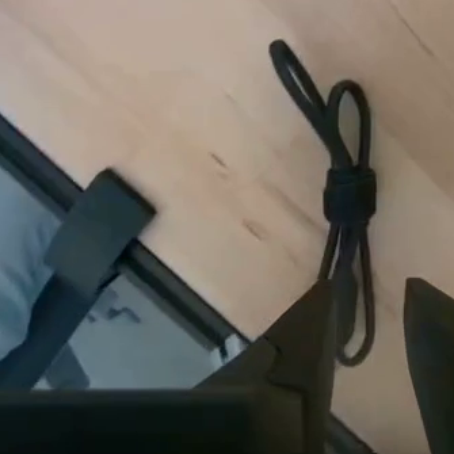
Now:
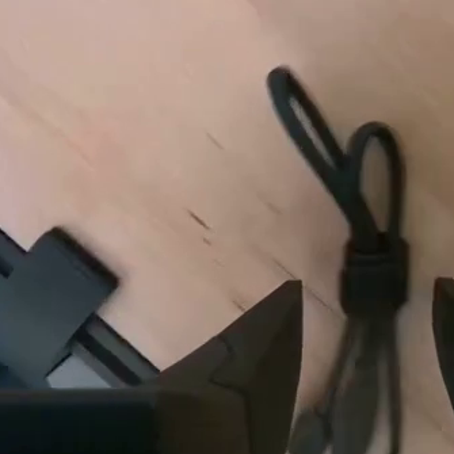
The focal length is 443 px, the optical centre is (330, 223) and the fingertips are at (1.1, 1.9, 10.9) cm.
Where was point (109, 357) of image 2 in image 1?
[148, 275]
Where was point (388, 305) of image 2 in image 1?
[361, 216]
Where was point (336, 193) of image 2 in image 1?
[321, 134]
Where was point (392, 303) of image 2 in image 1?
[364, 214]
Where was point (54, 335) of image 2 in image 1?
[104, 257]
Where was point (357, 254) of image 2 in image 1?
[336, 175]
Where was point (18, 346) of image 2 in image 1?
[75, 267]
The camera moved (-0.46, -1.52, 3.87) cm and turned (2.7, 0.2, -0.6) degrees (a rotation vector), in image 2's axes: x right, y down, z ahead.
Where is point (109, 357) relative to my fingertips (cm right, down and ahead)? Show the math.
In image 1: (148, 275)
Lens distortion: small
Corrected for the turn = (148, 275) rotated by (-2.7, -0.2, 0.6) degrees = (144, 294)
Disparity in y = 294 − 357 = -63 px
Pixels from centre = 294 − 223 = 71 px
Depth = (focal length × move down − pixels from centre × move ahead) / disparity = (443 × (-1.52) − 71 × 3.87) / (-63) = (-673.36 − 274.77) / (-63) = -948.13 / (-63) = 15.0 cm
Right of the camera = (x − centre x) × depth / focal length = (109 − 330) × 15.0 / 443 = -7.5 cm
Down from the camera = (y − centre y) × depth / focal length = (357 − 223) × 15.0 / 443 = 4.5 cm
Offset = (right, down, depth) − fingertips = (-7.5, 4.5, 15.0) − (1.1, 1.9, 10.9) = (-8.6, 2.6, 4.1) cm
Between the fingers? no
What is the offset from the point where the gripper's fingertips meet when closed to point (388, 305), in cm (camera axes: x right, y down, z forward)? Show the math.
In image 1: (361, 216)
Lens distortion: small
Corrected for the turn = (361, 216) rotated by (-2.7, -0.2, 0.6) degrees = (359, 237)
Disparity in y = 237 − 305 = -68 px
Pixels from centre = 237 − 223 = 14 px
Depth = (focal length × move down − pixels from centre × move ahead) / disparity = (443 × (-1.52) − 14 × 3.87) / (-68) = (-673.36 − 54.18) / (-68) = -727.54 / (-68) = 10.7 cm
Right of the camera = (x − centre x) × depth / focal length = (388 − 330) × 10.7 / 443 = 1.4 cm
Down from the camera = (y − centre y) × depth / focal length = (305 − 223) × 10.7 / 443 = 2.0 cm
Offset = (right, down, depth) − fingertips = (1.4, 2.0, 10.7) − (1.1, 1.9, 10.9) = (0.3, 0.1, -0.2) cm
Between the fingers? yes
